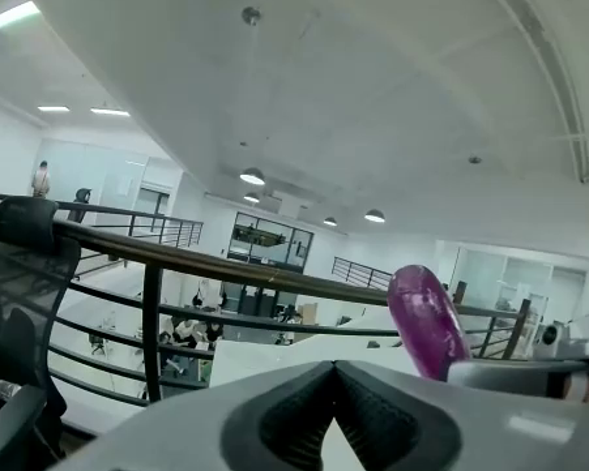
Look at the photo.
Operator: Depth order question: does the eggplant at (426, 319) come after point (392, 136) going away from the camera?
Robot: no
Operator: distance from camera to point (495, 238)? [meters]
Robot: around 3.237 m
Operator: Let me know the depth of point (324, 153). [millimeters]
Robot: around 4300 mm
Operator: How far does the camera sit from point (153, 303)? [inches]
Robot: around 26.2 in
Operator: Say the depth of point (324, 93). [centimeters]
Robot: around 273.8 cm
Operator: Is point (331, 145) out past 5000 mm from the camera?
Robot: no
